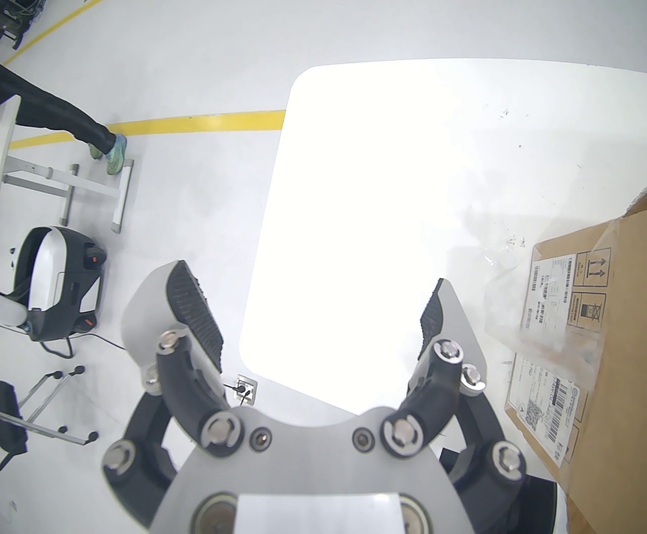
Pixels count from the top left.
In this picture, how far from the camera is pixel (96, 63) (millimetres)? 1745mm
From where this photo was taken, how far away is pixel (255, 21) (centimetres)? 126.7cm
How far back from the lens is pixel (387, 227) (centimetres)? 38.4cm
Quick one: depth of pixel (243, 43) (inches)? 50.5in
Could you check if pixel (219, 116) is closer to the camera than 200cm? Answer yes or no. yes
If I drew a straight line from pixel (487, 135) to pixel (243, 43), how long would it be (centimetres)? 157.5cm
